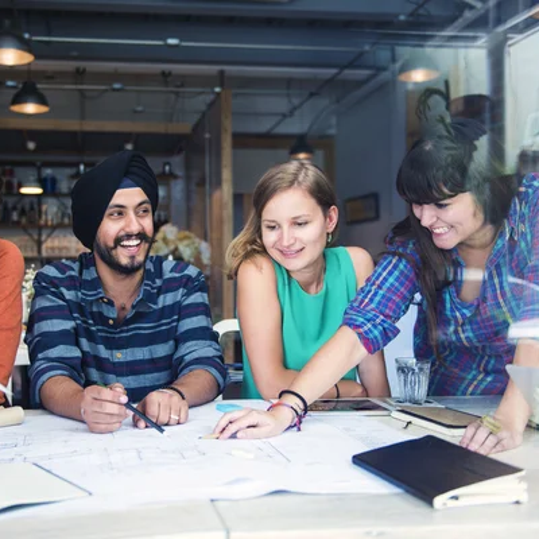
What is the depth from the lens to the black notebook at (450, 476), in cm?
86.5
